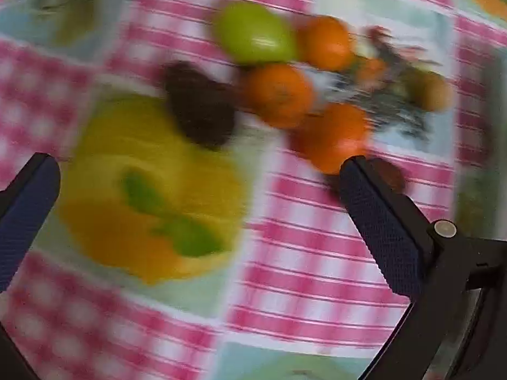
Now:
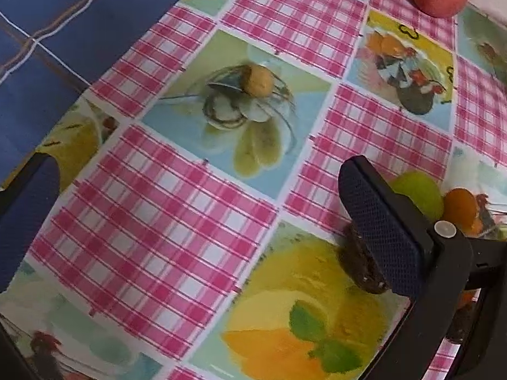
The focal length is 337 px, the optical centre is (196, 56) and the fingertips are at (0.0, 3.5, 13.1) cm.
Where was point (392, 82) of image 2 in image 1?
out of view
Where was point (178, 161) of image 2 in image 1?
[11, 50]
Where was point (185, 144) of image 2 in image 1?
[17, 35]
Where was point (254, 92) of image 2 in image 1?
out of view
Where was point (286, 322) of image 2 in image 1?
[117, 193]
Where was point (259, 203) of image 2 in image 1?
[78, 69]
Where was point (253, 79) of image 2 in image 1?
out of view
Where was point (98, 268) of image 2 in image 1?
out of view
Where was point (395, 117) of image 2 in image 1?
out of view
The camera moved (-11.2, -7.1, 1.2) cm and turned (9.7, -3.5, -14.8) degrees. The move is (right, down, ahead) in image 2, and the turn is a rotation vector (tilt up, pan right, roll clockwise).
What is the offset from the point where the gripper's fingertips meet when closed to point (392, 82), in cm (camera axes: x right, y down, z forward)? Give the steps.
Same point in image 1: out of view, so can't triangulate
Depth by eye ≈ 26.6 cm
Right of the camera ≈ 17.7 cm
Down from the camera ≈ 2.3 cm
From the fingertips = (right, down, depth) - fingertips = (17.7, 2.3, 26.6) - (0.0, 3.5, 13.1) = (17.7, -1.2, 13.5) cm
Would closing now pinch that exact spot? no
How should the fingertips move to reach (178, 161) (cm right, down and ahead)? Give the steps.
Same point in image 1: (11, 50)
Lens distortion: too large to triangulate
Depth by eye ≈ 22.5 cm
Right of the camera ≈ -1.2 cm
Down from the camera ≈ 7.2 cm
From the fingertips = (right, down, depth) - fingertips = (-1.2, 7.2, 22.5) - (0.0, 3.5, 13.1) = (-1.2, 3.7, 9.4) cm
Would closing now pinch that exact spot? no
